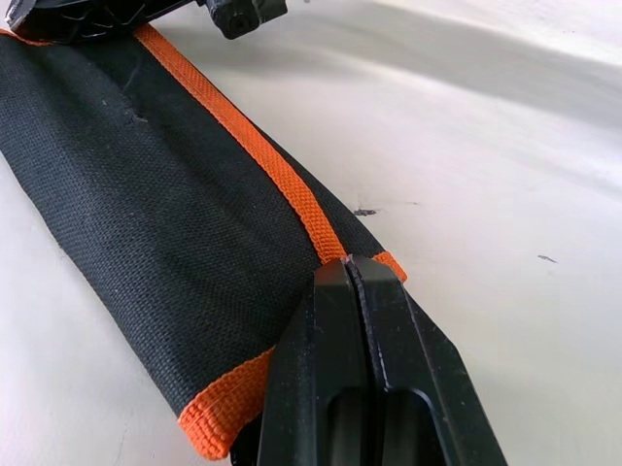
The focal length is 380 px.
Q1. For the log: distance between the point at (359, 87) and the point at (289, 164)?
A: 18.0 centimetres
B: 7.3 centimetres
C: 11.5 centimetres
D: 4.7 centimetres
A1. B: 7.3 centimetres

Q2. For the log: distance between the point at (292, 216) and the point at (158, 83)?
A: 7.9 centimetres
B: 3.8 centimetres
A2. A: 7.9 centimetres

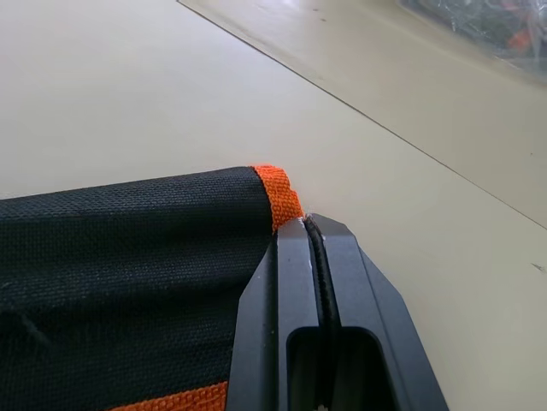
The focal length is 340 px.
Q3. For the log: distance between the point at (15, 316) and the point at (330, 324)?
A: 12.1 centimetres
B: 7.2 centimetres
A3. B: 7.2 centimetres

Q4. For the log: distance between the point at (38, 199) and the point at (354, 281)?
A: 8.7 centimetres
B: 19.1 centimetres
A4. A: 8.7 centimetres

